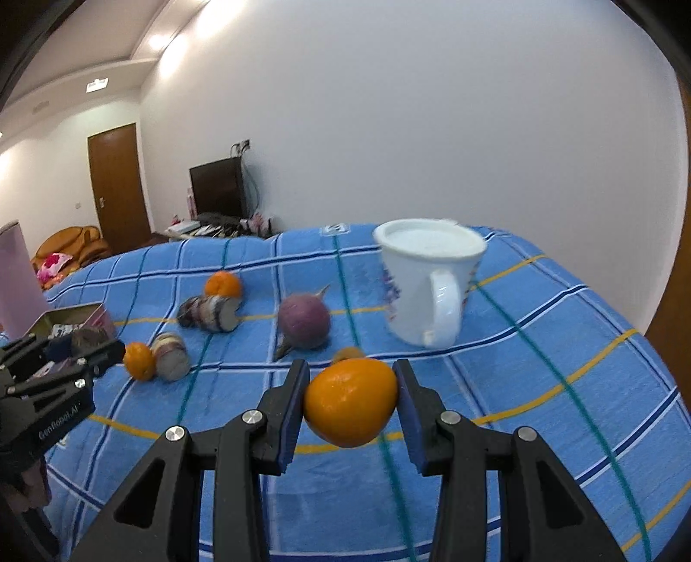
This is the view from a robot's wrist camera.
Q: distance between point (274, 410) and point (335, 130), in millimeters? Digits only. 1390
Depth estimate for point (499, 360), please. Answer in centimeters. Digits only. 20.5
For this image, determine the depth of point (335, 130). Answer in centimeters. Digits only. 115.2
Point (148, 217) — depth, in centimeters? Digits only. 325.2
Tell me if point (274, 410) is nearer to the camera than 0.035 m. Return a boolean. False
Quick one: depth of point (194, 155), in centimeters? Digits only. 191.5
